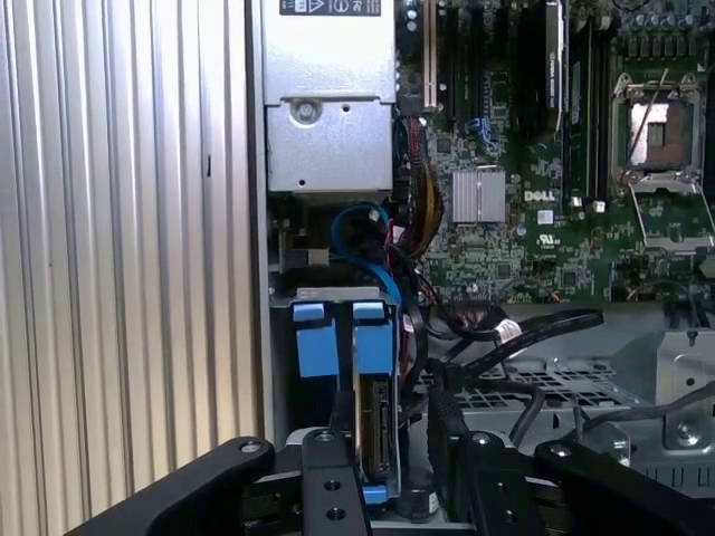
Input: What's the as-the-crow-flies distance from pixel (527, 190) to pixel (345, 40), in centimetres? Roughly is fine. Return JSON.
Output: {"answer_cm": 22}
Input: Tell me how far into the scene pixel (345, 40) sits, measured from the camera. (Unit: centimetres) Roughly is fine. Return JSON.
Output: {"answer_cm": 21}
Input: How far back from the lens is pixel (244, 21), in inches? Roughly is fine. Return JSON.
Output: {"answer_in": 14}
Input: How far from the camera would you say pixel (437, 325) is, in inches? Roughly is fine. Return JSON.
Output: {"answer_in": 15}
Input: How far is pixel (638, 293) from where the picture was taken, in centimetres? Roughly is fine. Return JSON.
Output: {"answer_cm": 38}
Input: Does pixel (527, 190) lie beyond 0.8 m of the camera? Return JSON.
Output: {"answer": false}
